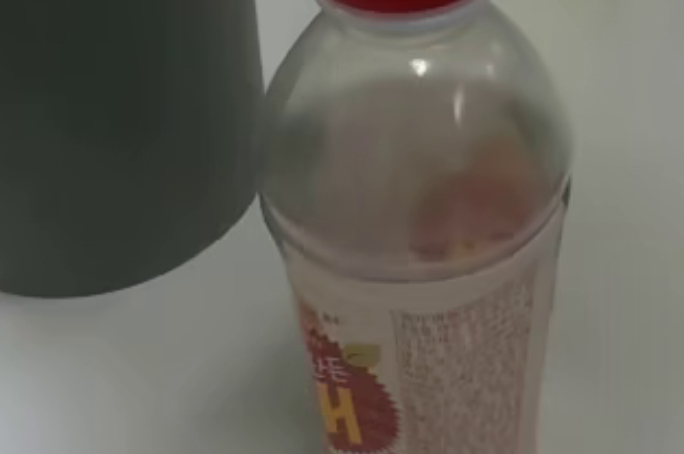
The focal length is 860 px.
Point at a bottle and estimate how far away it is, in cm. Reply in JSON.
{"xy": [414, 180], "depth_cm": 15.7}
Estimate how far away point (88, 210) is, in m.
0.32
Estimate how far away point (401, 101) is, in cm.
15.1
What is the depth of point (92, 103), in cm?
28.6
